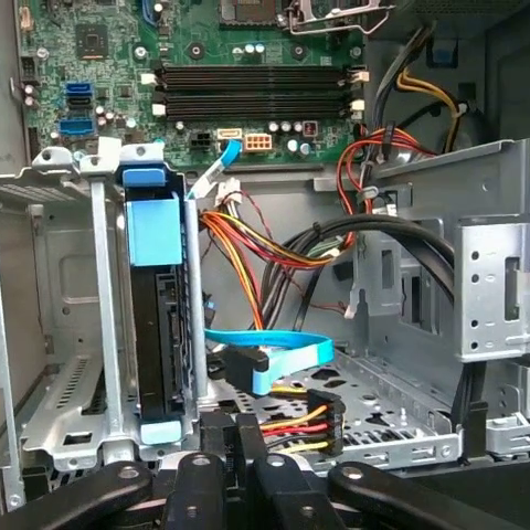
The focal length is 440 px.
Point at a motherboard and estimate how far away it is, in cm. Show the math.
Location: (193, 76)
Endpoints: (22, 84), (356, 84)
Size in the image = 356 − 22 = 334 px
Physical size ≈ 23.4 cm
Distance = focal length × physical size ÷ size in the image = 440 × 23.4 ÷ 334 = 30.8 cm
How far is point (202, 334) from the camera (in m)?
0.193
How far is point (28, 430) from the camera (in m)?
0.197
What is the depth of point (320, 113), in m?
0.318
